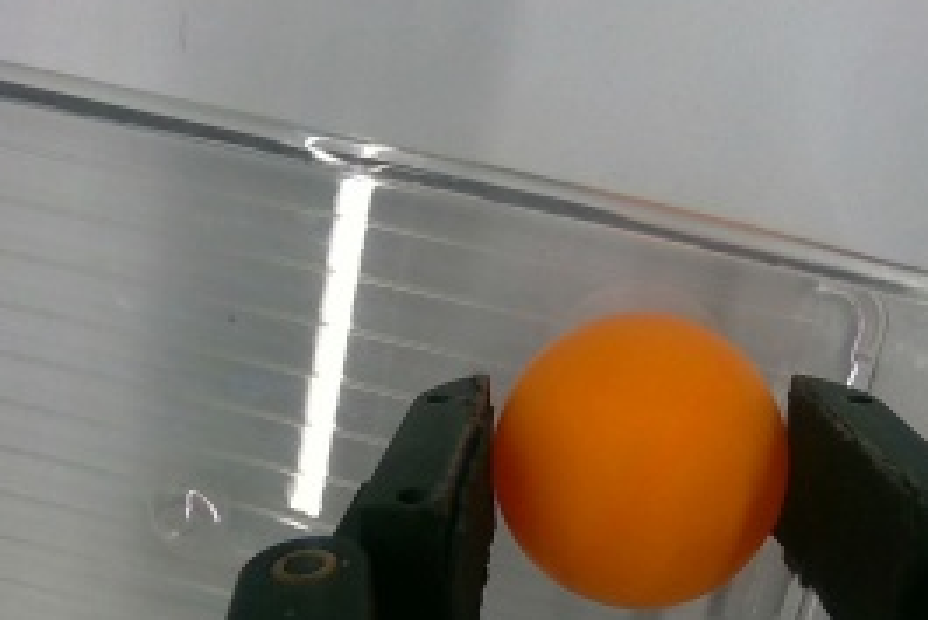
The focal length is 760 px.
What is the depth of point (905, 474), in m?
0.072
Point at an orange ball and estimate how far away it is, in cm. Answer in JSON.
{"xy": [639, 450], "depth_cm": 8.4}
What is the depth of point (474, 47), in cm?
14.1
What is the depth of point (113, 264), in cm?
15.8
